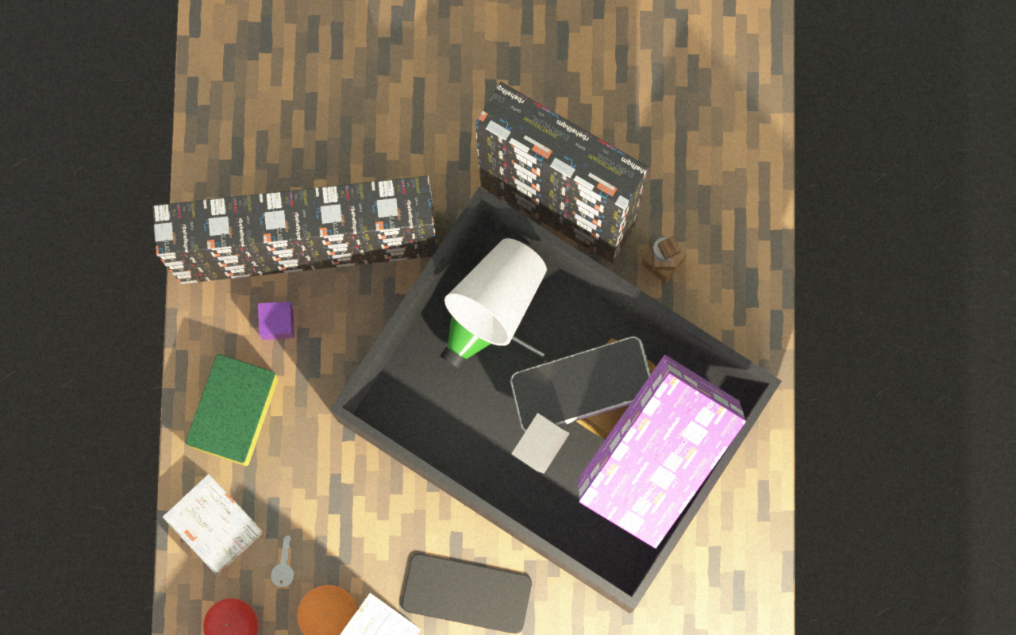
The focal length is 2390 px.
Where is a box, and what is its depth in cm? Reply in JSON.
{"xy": [660, 451], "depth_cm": 256.6}
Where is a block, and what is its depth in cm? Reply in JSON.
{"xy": [540, 443], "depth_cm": 262.9}
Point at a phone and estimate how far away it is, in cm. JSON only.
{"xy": [582, 383], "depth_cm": 267.0}
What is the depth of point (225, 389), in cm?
272.6
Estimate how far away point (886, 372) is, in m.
3.649
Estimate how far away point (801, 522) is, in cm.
361.4
